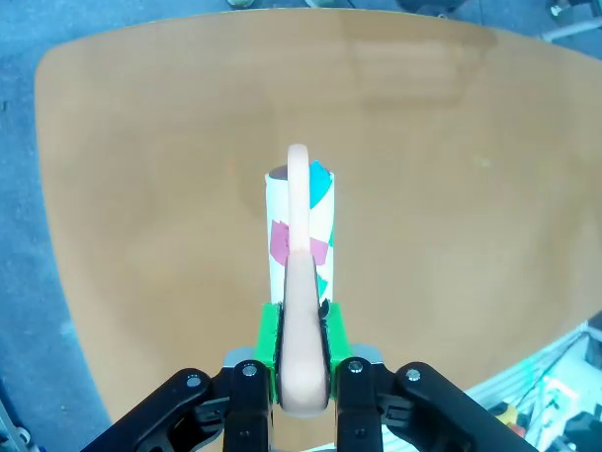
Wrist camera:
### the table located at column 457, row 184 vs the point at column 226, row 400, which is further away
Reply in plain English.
The table located at column 457, row 184.

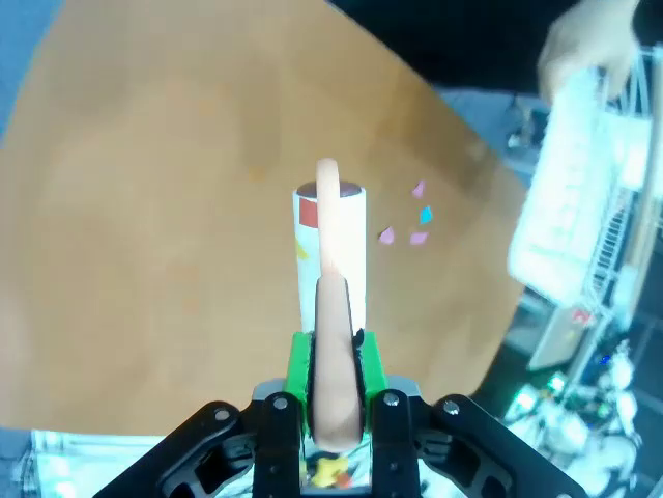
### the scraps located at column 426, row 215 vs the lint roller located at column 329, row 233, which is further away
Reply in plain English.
The scraps.

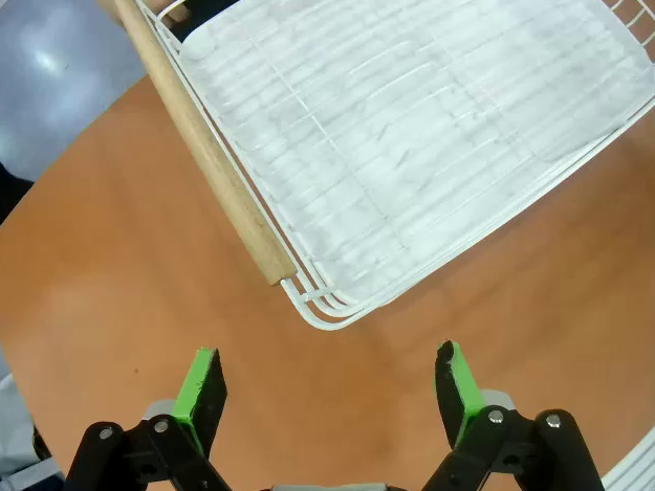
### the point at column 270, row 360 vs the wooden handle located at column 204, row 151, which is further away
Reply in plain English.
The point at column 270, row 360.

